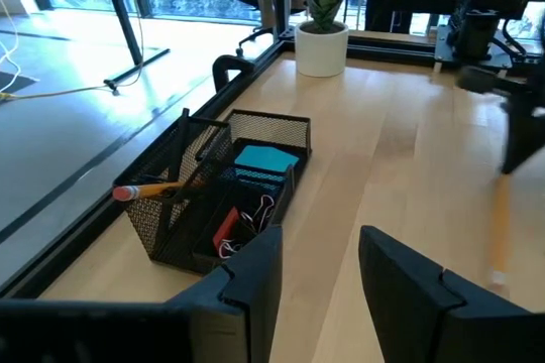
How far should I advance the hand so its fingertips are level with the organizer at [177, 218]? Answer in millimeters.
182 millimeters

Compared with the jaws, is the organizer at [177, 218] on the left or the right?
Left

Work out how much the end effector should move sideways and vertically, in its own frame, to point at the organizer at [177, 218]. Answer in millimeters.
114 millimeters left, then 79 millimeters down

